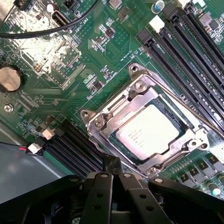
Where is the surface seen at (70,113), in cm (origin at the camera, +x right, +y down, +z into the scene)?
(-3.7, 0.1, 16.0)

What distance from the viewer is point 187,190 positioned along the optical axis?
9.4 centimetres

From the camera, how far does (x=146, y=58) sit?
0.470ft

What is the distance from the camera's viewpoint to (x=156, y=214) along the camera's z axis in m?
0.070

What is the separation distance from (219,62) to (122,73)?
2.76 inches

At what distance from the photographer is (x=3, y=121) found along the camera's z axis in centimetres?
16.4

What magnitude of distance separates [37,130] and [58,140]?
0.074ft

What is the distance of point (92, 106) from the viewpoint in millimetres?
158

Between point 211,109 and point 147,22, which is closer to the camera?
point 147,22

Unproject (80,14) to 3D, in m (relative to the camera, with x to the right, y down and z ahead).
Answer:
(-0.023, -0.071, 0.132)

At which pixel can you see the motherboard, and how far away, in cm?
(42, 55), 14.2 cm

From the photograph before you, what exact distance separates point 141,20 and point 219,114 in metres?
0.099

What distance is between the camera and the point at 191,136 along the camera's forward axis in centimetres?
16.0

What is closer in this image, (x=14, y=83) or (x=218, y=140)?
(x=14, y=83)

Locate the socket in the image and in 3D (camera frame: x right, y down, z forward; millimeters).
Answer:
[148, 126], at (31, 12, 156)

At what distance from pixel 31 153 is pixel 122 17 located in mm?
136

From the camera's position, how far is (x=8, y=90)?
0.147 metres

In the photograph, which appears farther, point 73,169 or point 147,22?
point 73,169

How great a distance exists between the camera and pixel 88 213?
0.069m
